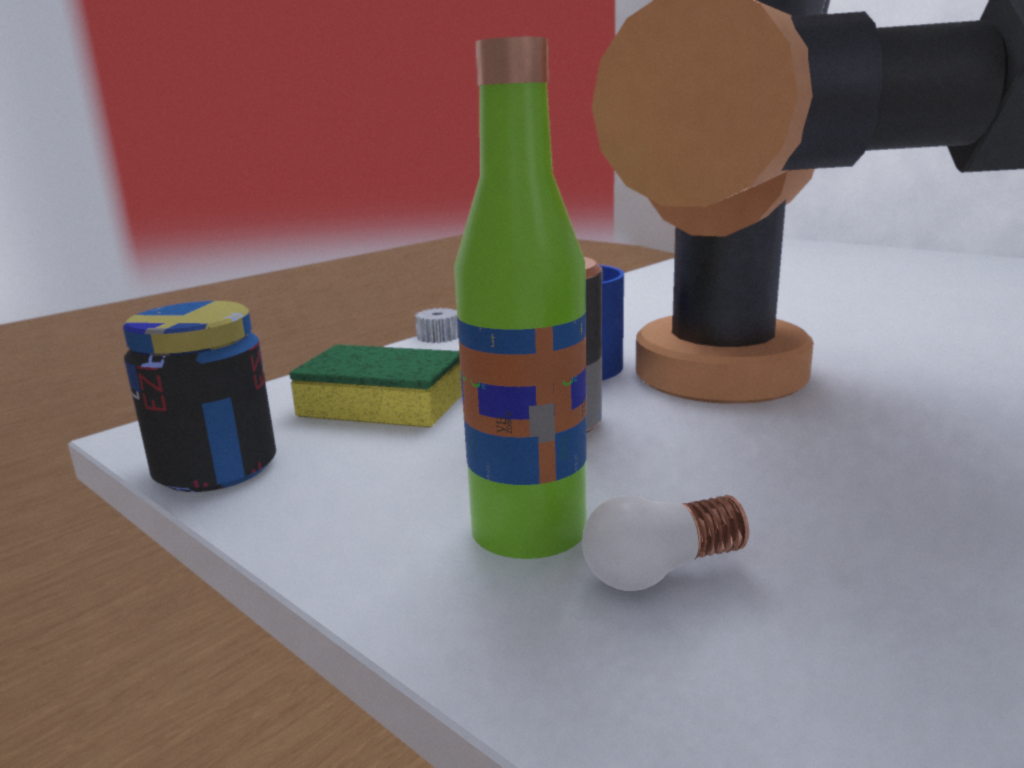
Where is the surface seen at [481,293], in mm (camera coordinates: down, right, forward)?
(-39, -13, 325)

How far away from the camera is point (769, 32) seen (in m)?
0.338

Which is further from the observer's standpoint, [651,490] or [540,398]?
[651,490]

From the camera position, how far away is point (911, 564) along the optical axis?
0.348 metres

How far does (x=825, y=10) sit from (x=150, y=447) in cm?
49.6

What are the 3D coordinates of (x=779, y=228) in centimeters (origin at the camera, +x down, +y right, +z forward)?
(-11.0, 19.0, 53.4)

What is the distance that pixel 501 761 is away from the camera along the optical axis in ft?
0.830

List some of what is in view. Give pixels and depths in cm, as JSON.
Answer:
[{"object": "gear", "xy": [437, 325], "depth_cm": 70.3}, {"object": "bottle", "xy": [521, 321], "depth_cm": 32.4}]

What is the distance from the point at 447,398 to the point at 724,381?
7.75 inches

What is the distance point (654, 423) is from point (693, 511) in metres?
0.177

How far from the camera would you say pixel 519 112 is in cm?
30.9

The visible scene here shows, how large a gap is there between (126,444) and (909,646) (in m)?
0.476

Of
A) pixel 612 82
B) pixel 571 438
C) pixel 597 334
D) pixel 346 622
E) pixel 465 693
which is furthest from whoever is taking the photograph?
pixel 597 334

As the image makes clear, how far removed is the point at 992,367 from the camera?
589 mm

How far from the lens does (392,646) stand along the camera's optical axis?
308mm

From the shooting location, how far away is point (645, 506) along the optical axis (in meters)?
0.327

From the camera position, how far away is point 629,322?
75.2 cm

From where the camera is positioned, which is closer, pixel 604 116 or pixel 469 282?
pixel 469 282
